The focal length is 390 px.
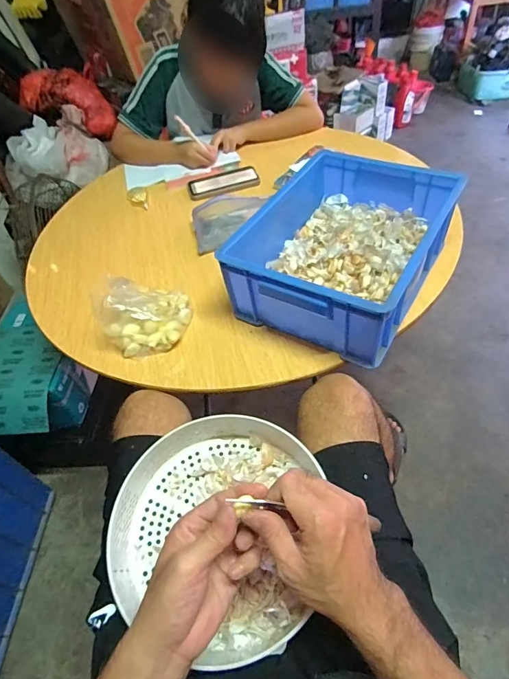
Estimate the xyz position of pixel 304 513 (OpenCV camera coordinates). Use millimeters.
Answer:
(40, 137, 296)

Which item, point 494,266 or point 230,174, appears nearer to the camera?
point 230,174

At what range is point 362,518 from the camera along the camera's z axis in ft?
1.04

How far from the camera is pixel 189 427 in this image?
18.68 inches

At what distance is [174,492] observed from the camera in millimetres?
478

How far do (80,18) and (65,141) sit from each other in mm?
587

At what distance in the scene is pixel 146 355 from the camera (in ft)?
2.12

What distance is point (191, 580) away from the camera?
292mm

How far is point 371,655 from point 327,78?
2.67 meters

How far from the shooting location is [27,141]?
1.46 metres

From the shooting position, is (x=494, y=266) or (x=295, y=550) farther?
(x=494, y=266)

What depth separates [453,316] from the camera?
1348 millimetres

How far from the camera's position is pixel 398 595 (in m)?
0.30

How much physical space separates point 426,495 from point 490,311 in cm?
76.7

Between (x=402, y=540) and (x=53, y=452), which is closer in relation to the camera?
(x=402, y=540)

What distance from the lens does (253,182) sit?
971mm

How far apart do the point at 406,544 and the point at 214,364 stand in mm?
356

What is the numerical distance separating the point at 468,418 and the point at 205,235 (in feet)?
2.72

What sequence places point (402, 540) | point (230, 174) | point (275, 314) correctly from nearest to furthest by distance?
point (402, 540) < point (275, 314) < point (230, 174)

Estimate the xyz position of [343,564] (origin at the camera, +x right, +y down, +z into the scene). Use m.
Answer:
(0.070, 0.176, 0.291)

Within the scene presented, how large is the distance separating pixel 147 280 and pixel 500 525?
949mm

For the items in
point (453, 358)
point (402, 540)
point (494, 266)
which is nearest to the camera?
point (402, 540)

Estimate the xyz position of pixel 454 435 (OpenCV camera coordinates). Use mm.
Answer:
(532, 257, 1000)
